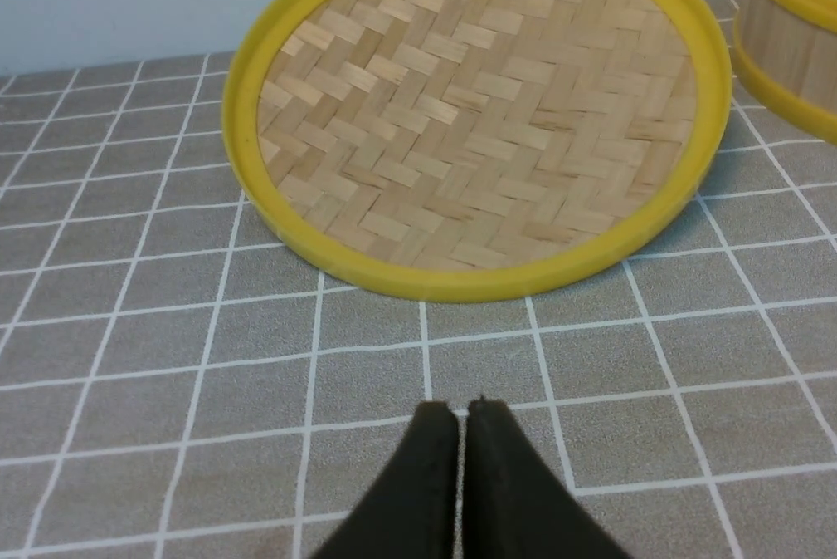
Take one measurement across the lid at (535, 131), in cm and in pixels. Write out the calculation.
Physical size ≈ 24.6 cm
Edges: (223, 131), (722, 131)
Size in the image = 722 − 223 = 499 px
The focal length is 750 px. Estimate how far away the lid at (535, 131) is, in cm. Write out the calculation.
Distance = focal length × physical size / size in the image = 750 × 24.6 / 499 = 37.0 cm
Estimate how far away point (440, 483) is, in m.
0.09
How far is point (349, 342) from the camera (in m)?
0.32
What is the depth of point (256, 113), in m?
0.40
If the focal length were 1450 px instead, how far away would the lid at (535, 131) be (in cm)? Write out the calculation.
Distance = focal length × physical size / size in the image = 1450 × 24.6 / 499 = 71.5 cm
